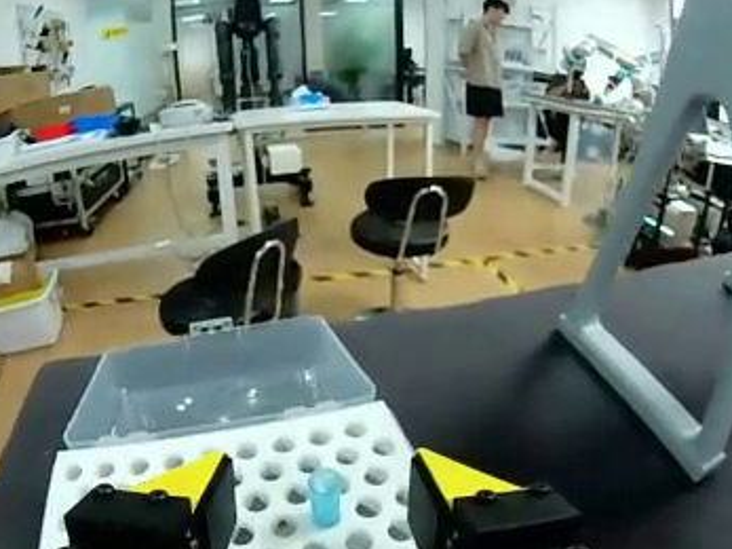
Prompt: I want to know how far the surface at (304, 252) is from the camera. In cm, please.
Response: About 230.7 cm

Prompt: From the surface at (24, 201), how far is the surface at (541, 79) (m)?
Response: About 5.002 m

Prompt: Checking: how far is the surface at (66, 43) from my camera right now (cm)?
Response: About 346.9 cm

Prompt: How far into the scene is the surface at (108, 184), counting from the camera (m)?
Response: About 2.903 m

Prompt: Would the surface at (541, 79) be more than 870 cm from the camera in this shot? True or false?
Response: False

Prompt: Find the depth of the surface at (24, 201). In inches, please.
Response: About 85.6 in

